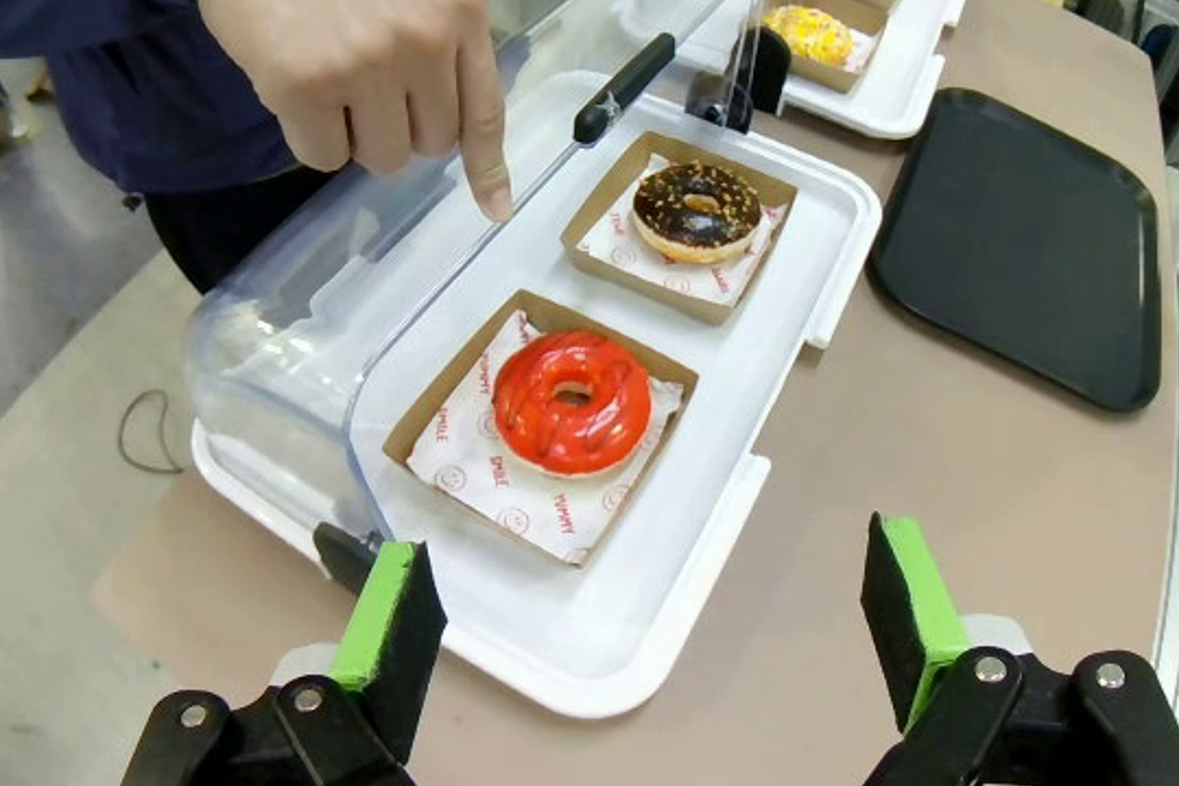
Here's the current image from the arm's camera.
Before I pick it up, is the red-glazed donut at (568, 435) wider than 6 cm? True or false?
True
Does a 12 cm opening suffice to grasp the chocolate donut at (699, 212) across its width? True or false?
True
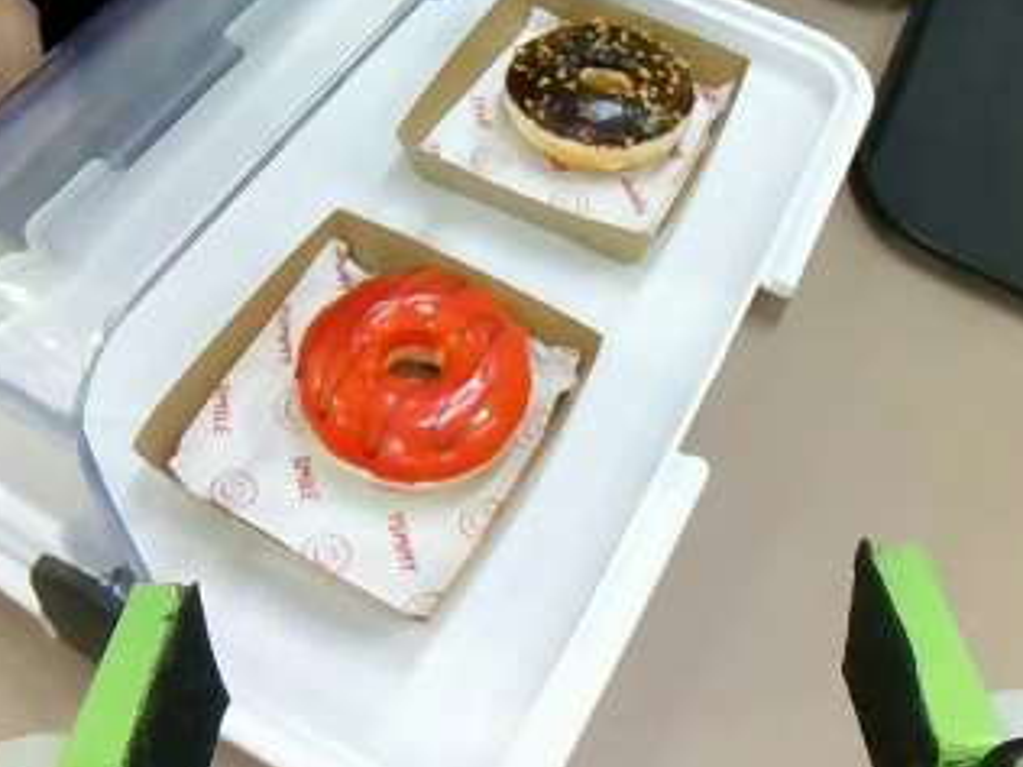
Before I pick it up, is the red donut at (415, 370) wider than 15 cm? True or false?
False
